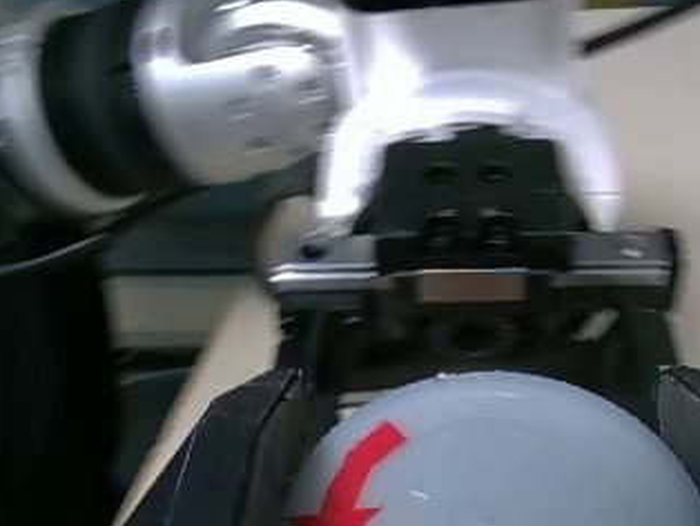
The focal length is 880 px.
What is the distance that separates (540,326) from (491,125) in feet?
0.15

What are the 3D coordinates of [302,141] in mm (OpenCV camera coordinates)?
(-13, -34, 257)

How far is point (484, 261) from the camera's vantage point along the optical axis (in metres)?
0.17

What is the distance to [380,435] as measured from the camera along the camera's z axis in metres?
0.11

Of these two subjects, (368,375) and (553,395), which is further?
(368,375)

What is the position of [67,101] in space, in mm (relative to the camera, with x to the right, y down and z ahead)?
(-82, -47, 268)

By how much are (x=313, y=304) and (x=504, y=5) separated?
0.228 ft

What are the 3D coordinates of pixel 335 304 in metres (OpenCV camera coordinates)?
(-0.003, 0.008, 0.177)

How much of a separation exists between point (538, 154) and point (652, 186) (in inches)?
11.08

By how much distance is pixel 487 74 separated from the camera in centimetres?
19.2

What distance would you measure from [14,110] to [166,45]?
0.06 meters

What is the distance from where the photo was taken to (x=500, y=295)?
16.7cm

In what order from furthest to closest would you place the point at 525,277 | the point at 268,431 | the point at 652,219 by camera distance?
the point at 652,219
the point at 525,277
the point at 268,431

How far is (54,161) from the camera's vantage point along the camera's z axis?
28.2cm

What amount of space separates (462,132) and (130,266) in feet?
4.94

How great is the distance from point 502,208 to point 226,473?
0.09 meters

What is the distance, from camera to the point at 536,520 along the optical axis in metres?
0.10

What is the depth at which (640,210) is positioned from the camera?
0.42 meters

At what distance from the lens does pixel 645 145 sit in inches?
18.41

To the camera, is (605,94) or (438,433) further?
(605,94)

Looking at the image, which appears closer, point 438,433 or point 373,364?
point 438,433

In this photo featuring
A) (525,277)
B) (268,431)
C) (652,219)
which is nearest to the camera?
(268,431)

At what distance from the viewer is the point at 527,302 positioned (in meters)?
0.17
